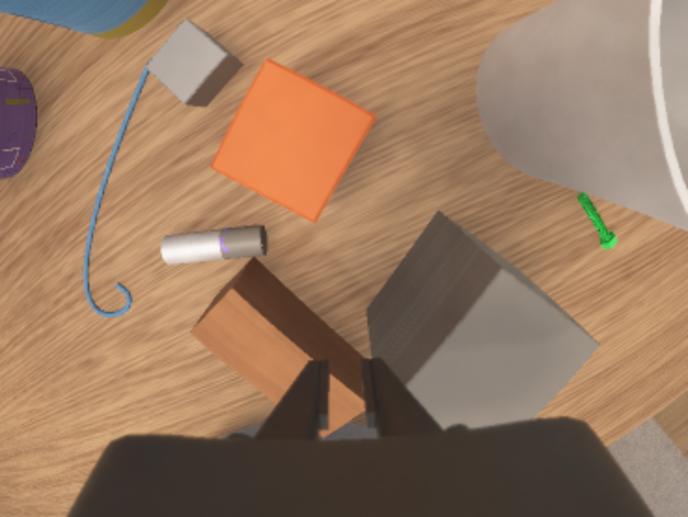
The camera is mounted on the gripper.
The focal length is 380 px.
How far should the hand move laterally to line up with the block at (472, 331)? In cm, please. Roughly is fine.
4 cm right
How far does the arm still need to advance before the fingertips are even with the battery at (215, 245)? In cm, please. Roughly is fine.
approximately 7 cm
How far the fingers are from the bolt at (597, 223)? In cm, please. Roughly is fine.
approximately 15 cm
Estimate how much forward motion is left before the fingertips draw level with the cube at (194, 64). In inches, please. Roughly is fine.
approximately 2 in
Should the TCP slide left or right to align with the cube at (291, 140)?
left
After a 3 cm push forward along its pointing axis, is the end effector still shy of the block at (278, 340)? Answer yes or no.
yes
